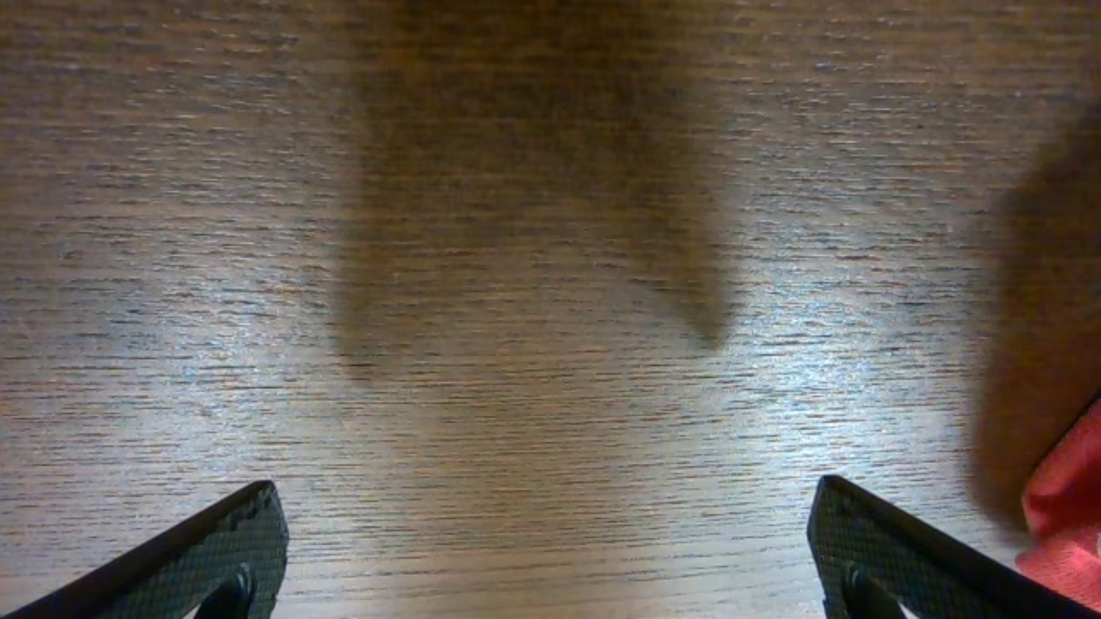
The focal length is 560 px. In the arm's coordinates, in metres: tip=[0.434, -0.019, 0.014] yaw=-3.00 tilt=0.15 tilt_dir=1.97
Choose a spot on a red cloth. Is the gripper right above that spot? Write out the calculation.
Red cloth: pixel (1060, 564)
Where the gripper would land: (545, 417)
Error right in the picture ≈ 0.117 m
Error up in the picture ≈ -0.036 m
Picture right, in the arm's axes = (cos(yaw), sin(yaw)) = (cos(-3.00), sin(-3.00)) = (-0.990, -0.141)
Picture up, in the arm's axes = (-sin(yaw), cos(yaw)) = (0.141, -0.990)
Move = error right × picture right + error up × picture up = 0.117 × (-0.990, -0.141) + (-0.036) × (0.141, -0.990) = (-0.121, 0.019) m
Goal = tip + move = (0.434, -0.019) + (-0.121, 0.019) = (0.313, 0.000) m
Distance to move = √((-0.121)² + 0.019²) = 0.122 m
Lined up (within 0.02 m)? 0.122 ≥ 0.02, so no
